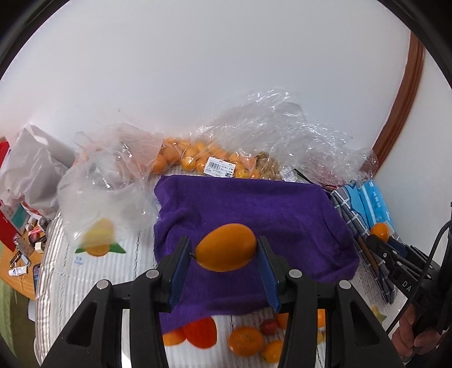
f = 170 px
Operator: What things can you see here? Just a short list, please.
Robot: Orange and red fruit, clear plastic bags, a purple container, black gripper fingers
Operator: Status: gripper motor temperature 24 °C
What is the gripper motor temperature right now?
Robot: The gripper motor temperature is 24 °C.
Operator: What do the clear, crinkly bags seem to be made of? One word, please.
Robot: Plastic
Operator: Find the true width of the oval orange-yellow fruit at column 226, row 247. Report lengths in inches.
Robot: 1.6
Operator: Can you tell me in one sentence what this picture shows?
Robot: A black gripper holds an orange fruit in front of a dark purple container, with more orange and red fruit and clear plastic bags around it.
